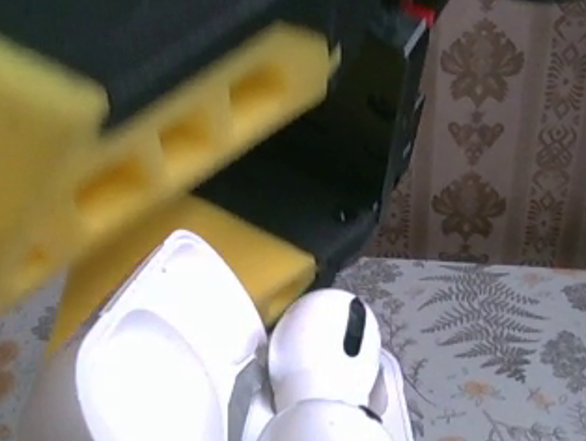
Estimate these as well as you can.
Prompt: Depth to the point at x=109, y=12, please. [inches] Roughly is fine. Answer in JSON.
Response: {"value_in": 3}

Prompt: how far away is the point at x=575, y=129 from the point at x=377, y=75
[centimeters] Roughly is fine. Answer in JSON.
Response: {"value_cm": 55}

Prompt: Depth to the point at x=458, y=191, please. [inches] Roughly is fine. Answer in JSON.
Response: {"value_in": 27}

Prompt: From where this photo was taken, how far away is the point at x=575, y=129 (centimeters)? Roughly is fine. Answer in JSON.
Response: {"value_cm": 63}

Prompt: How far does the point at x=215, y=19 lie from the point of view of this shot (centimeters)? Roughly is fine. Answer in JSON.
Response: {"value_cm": 8}

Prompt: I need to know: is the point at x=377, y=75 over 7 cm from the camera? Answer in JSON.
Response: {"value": true}

